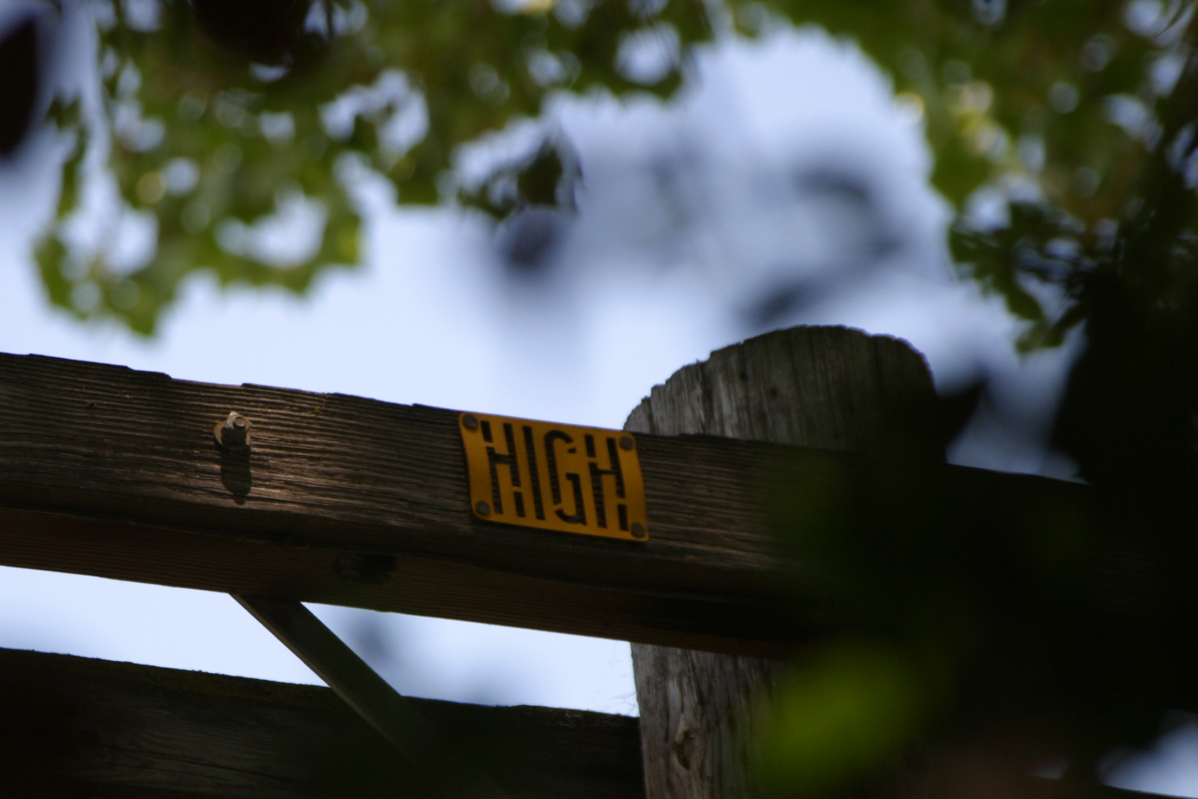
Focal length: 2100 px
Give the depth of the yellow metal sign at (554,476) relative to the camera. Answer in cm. 182.4
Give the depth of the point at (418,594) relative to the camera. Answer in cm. 182.2
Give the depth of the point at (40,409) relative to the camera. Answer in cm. 172.4
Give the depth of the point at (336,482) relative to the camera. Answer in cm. 176.4
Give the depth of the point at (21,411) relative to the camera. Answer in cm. 172.1
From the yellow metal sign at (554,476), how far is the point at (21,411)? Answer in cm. 46.1
